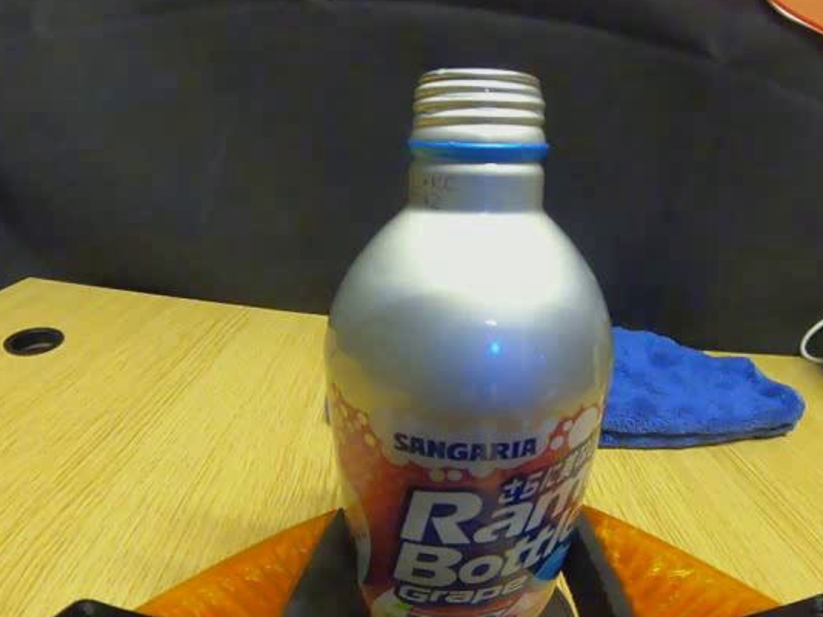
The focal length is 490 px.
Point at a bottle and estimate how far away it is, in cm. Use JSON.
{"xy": [471, 325], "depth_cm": 7.9}
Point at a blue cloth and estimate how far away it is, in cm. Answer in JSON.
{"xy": [689, 399], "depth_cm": 28.0}
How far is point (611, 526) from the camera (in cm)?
11.8
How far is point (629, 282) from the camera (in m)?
0.398
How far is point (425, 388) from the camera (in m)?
0.080
